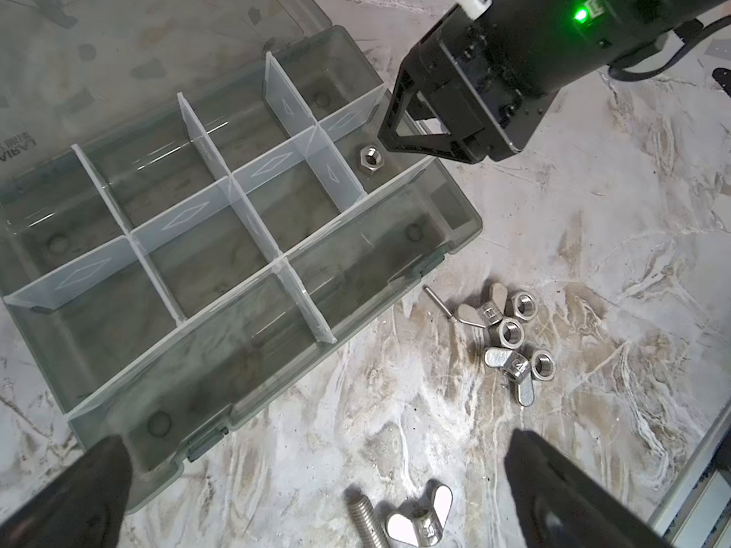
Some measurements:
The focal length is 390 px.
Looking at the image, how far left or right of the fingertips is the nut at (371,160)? Right 4.8 cm
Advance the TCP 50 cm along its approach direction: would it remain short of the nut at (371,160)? No
